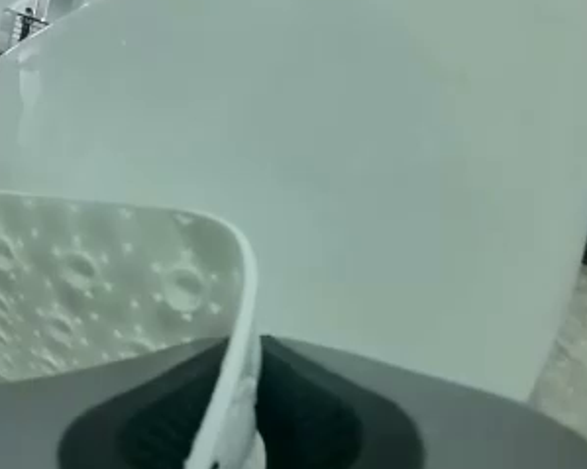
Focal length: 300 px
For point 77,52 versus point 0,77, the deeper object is point 0,77.
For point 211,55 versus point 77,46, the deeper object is point 77,46.
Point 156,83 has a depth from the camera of 20.1 cm.
